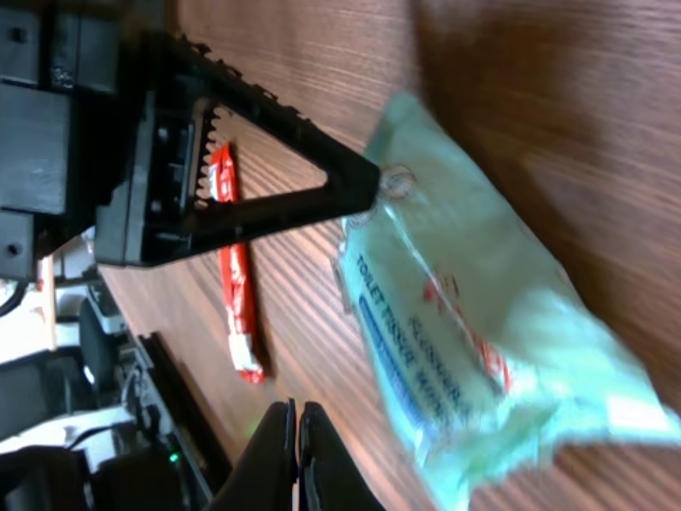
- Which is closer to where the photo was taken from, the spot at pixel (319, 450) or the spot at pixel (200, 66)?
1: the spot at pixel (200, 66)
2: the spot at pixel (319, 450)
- 2
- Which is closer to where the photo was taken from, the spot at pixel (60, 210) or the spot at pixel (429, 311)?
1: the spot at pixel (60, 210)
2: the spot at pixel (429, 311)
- 1
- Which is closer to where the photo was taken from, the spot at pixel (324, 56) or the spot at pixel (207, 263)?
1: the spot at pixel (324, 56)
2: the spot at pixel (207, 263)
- 1
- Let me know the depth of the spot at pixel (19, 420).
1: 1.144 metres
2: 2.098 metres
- 2
